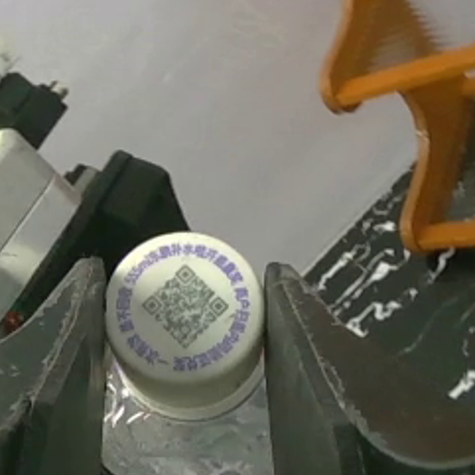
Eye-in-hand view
**Assuming x increases rightward, does the orange rack at (383, 54) have a smaller x-coordinate than the image's centre pixel?**
no

**Suppose the image is rotated 180 degrees. Which of the white cap at (182, 296) or the bottle at (186, 444) would end up nearer the bottom edge?**
the white cap

